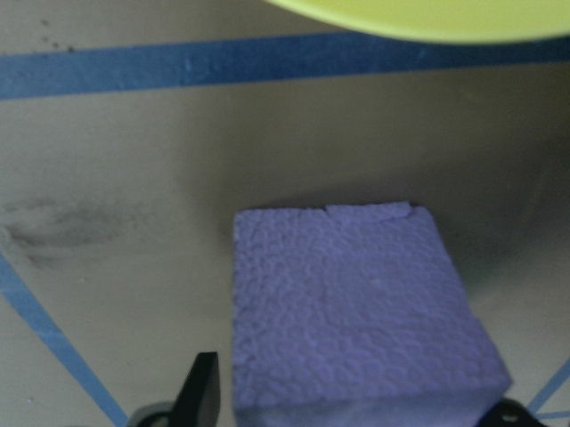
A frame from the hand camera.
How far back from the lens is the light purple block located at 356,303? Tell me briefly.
Around 9.8 cm.
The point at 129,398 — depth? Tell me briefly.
Its depth is about 20.7 cm.
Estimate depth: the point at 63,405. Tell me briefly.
20.8 cm from the camera.
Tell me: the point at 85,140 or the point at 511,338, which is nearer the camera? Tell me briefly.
The point at 85,140, I think.
